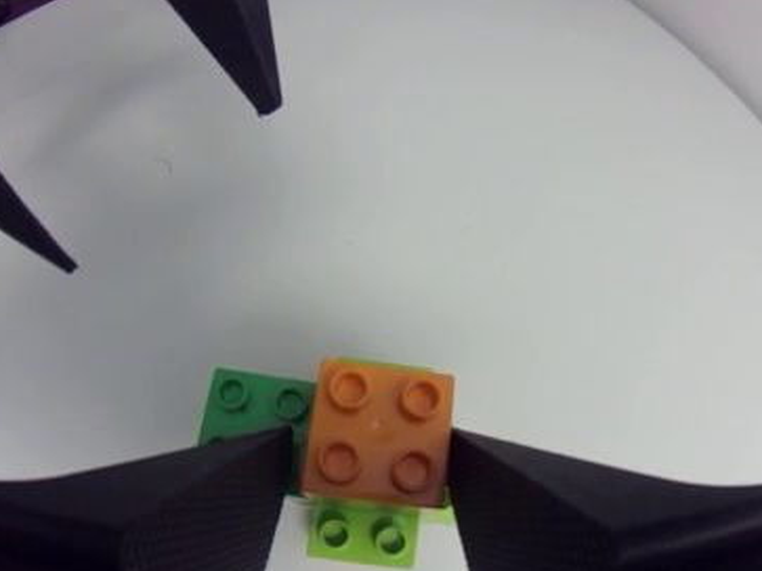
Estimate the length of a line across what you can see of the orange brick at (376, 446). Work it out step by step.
Actual span ≈ 3.9 cm
Edges: (370, 500), (387, 369)
Span in the image = √((387 - 370)² + (500 - 369)²) = 132 px
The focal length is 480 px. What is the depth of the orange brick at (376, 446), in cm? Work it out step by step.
Distance from the camera = focal length · actual span / span in the image = 480 · 3.9 / 132 = 14.2 cm
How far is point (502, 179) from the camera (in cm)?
26.8
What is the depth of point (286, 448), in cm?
13.8
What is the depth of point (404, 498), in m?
0.126
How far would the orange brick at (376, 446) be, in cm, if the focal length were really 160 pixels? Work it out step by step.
Distance from the camera = focal length · actual span / span in the image = 160 · 3.9 / 132 = 4.7 cm
